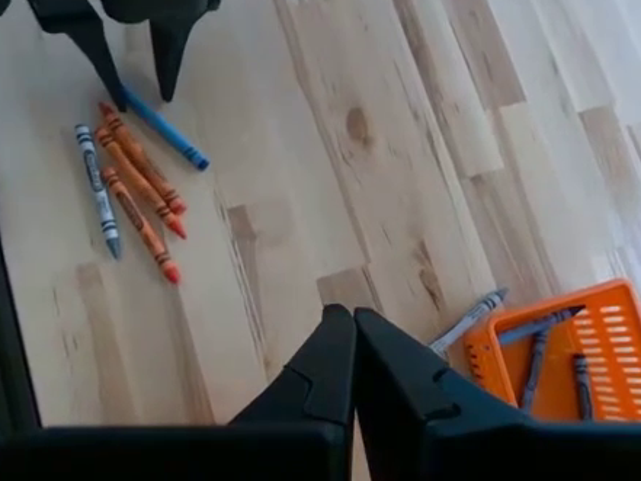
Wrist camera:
> Camera-wise, the spot at pixel (179,281) or the spot at pixel (380,39), which is closer?
spot at pixel (179,281)
> Camera-wise, the spot at pixel (135,151) or the spot at pixel (631,140), which is closer?
spot at pixel (135,151)
> Camera-wise, the spot at pixel (535,266) or the spot at pixel (96,318), which is closer?
spot at pixel (96,318)
> What's the camera depth reading for the spot at pixel (29,256), in centimetres?
28.8
